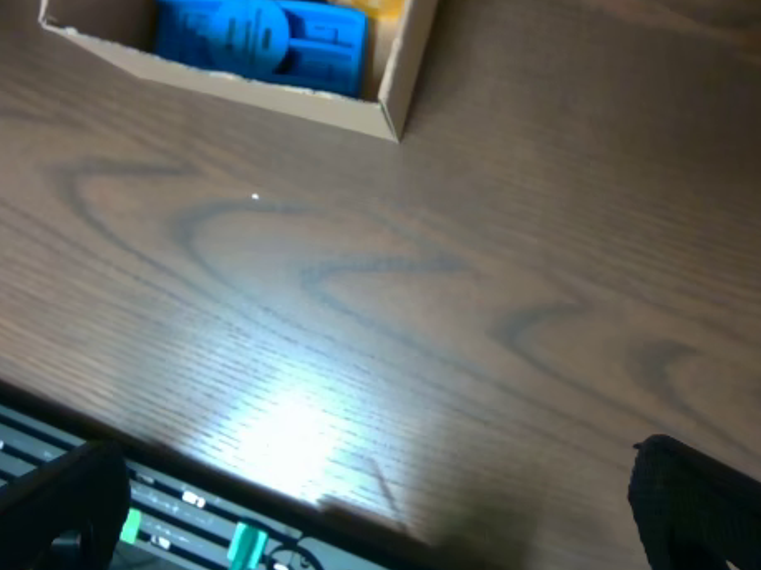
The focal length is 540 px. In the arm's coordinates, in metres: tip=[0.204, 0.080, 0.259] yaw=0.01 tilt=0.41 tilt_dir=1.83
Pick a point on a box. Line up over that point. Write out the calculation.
Box: at (100, 15)
Spot straight below the gripper: (417, 319)
Error right in the image ≈ -0.186 m
Error up in the image ≈ 0.183 m
Image right, in the arm's axes = (cos(yaw), sin(yaw)) = (cos(0.01), sin(0.01)) = (1.000, 0.010)
Image up, in the arm's axes = (-sin(yaw), cos(yaw)) = (-0.010, 1.000)
Move = error right * image right + error up * image up = -0.186 * (1.000, 0.010) + 0.183 * (-0.010, 1.000) = (-0.188, 0.181) m
New position = tip + move = (0.204, 0.080) + (-0.188, 0.181) = (0.016, 0.261) m
Length of the move = sqrt((-0.188)^2 + 0.181^2) = 0.261 m
Already lined up (within 0.02 m)? 0.261 >= 0.02, so no
